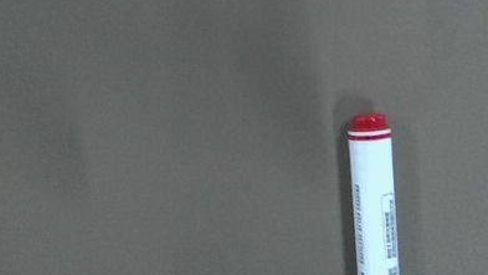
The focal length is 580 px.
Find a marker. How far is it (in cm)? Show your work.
Position in the image: (368, 131)
Opposite edges: (356, 239), (397, 236)
Apparent size = sqrt((397 - 356)^2 + (239 - 236)^2) = 41 px
Real size ≈ 1.5 cm
Distance = focal length * real size / apparent size = 580 * 1.5 / 41 = 21.2 cm
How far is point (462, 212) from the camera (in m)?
0.21
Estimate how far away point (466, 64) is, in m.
0.21
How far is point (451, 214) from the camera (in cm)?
21.4
